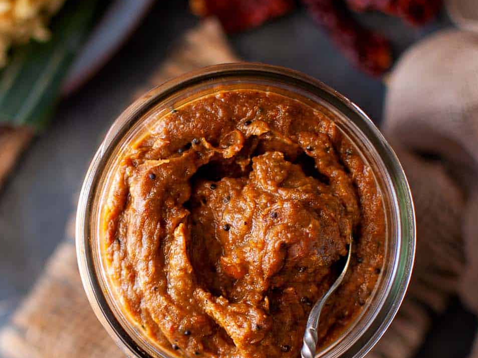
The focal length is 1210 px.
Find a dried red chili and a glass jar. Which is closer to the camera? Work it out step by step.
Dried red chili: pixel (343, 25), depth ≈ 36.3 cm
Glass jar: pixel (353, 331), depth ≈ 28.9 cm
Depths: 28.9 < 36.3
Answer: glass jar
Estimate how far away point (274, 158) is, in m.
0.278
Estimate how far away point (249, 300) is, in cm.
27.8
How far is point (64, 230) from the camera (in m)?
0.380
